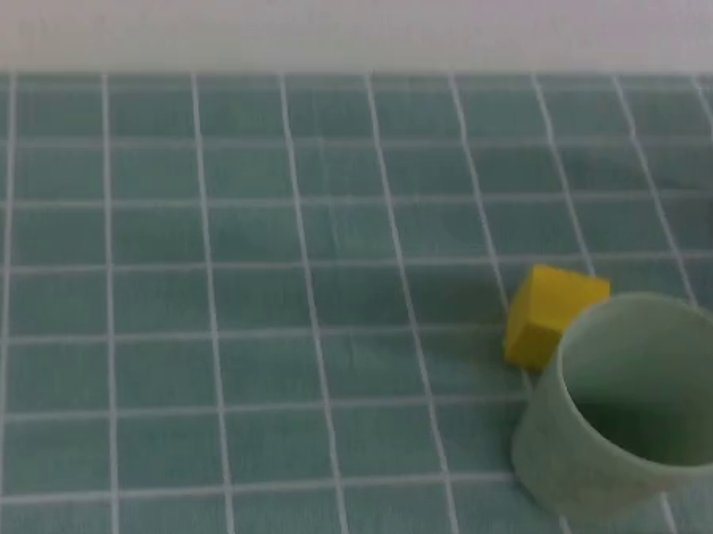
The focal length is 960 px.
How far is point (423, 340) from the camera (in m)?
0.471
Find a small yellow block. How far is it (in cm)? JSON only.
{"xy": [553, 296], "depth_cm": 44.5}
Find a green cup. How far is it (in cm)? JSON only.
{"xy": [639, 410], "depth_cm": 43.0}
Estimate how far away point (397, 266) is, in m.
0.494
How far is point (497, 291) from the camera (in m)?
0.490
